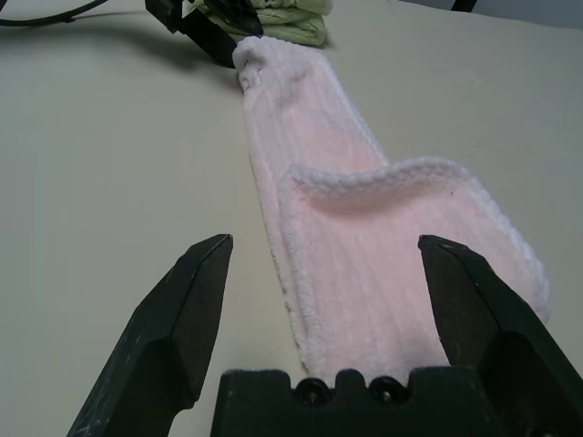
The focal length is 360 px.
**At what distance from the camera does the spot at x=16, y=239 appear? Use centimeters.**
18.1 cm

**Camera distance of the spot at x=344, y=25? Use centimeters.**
54.6 cm

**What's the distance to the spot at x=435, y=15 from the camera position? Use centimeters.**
72.6 cm

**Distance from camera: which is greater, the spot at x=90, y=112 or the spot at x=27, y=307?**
the spot at x=90, y=112

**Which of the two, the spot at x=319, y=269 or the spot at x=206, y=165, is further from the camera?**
the spot at x=206, y=165

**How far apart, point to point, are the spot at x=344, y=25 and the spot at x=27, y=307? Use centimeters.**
55.4 cm

